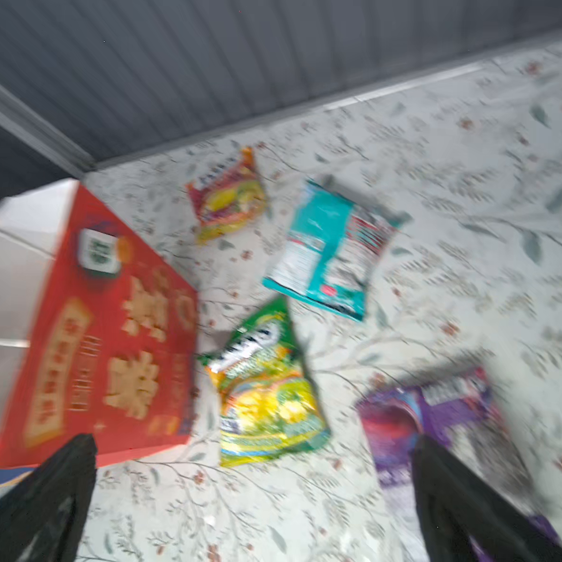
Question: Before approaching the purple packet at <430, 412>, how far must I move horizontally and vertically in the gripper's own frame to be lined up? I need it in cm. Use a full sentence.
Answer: To line the gripper up with the purple packet at <430, 412> in its own frame, it should move 15.6 cm to the right and 14.6 cm down.

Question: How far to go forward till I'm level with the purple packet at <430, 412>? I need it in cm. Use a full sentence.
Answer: In the pointing direction, the distance still to close between the jaws and the purple packet at <430, 412> is 14.3 cm.

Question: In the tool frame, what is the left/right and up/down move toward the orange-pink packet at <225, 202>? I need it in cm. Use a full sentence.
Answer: In the gripper's own frame, pointing the fingers straight at the orange-pink packet at <225, 202> calls for a shift of 5.1 cm to the left and 4.5 cm down.

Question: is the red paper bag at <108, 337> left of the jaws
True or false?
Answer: true

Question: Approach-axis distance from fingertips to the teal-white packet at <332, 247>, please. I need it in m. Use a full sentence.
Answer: In the pointing direction, the distance still to close between the jaws and the teal-white packet at <332, 247> is 0.305 m.

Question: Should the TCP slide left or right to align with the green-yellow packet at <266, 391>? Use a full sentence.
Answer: Horizontally, the green-yellow packet at <266, 391> is offset from the gripper to the right.

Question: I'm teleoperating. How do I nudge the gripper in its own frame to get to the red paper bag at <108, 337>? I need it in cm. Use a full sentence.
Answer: Measured from the fingertips in the end effector's frame, the red paper bag at <108, 337> lies 13.8 cm to the left, 9.5 cm down and 17.6 cm forward.

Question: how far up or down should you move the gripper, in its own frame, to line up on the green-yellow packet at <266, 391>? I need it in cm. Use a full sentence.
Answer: The up/down move of the end effector in its own frame that lines it up with the green-yellow packet at <266, 391> is 19.6 cm down.

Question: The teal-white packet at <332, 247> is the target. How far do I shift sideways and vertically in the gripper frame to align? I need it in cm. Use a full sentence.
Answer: The sideways and vertical offset from the gripper's axis to the teal-white packet at <332, 247> is 9.2 cm to the right and 6.4 cm down.

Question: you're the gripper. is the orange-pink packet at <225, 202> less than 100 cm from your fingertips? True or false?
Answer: true

